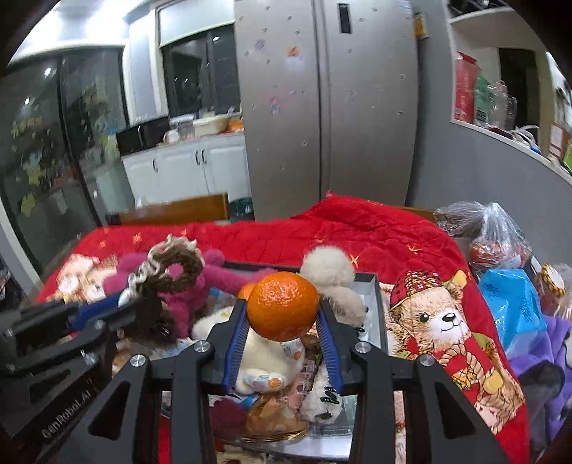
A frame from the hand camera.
Suppose a laser rangefinder on the camera measures both. Which reflection returns sooner, the white plush toy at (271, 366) or the mandarin at (282, 302)? Answer in JSON.

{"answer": "the mandarin"}

Suppose a laser rangefinder on the camera measures both. Which reflection returns sooner, the mandarin at (282, 302) or the white plush toy? Answer in JSON.

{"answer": "the mandarin"}

